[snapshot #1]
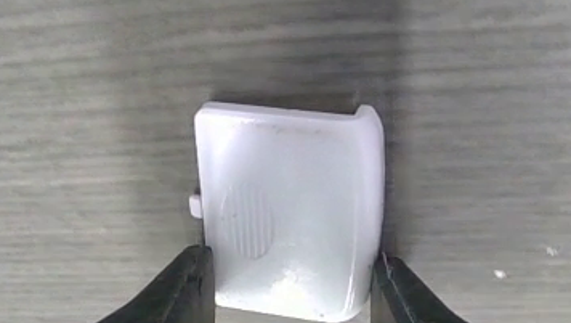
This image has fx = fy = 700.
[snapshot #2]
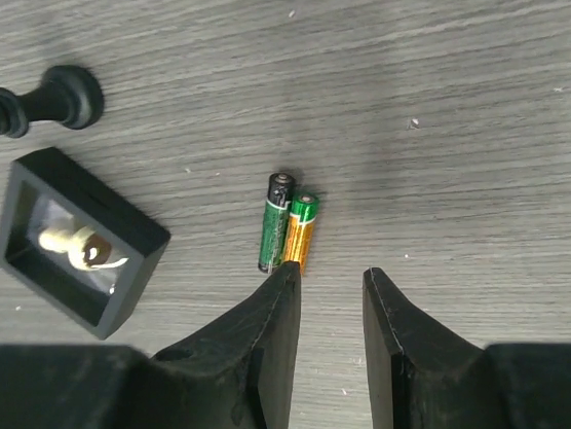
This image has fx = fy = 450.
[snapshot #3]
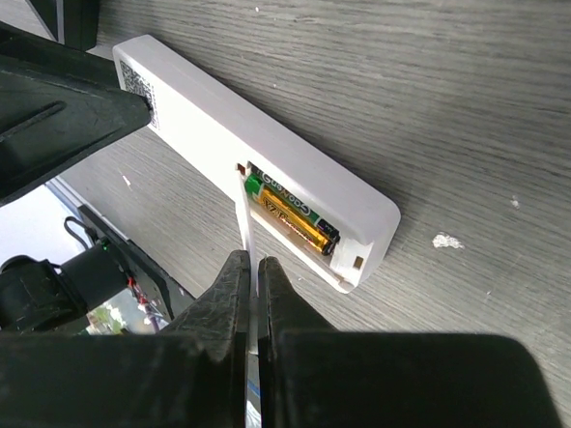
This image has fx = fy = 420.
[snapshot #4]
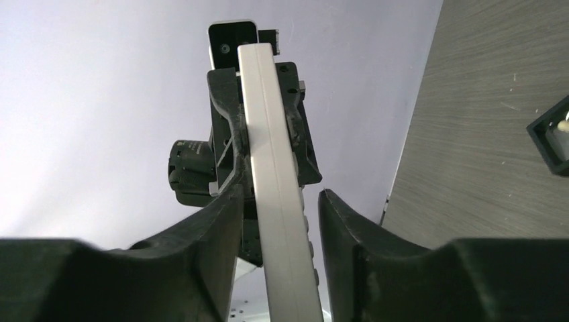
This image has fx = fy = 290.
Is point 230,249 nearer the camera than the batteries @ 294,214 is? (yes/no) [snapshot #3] No
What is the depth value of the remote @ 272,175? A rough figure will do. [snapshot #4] Approx. 126 mm
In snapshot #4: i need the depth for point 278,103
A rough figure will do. Approx. 143 mm
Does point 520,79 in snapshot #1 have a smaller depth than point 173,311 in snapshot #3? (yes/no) Yes
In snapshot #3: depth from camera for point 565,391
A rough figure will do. Approx. 129 mm
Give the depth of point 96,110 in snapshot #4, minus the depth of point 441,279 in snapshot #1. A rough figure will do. 512 mm
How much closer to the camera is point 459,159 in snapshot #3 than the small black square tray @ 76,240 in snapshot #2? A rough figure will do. 99 mm
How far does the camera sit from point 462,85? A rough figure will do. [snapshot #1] Approx. 127 mm
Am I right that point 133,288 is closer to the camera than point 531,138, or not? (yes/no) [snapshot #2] No
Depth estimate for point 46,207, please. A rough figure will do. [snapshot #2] Approx. 222 mm
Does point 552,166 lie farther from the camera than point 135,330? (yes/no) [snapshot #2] No
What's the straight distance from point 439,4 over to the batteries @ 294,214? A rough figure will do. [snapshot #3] Approx. 77 mm
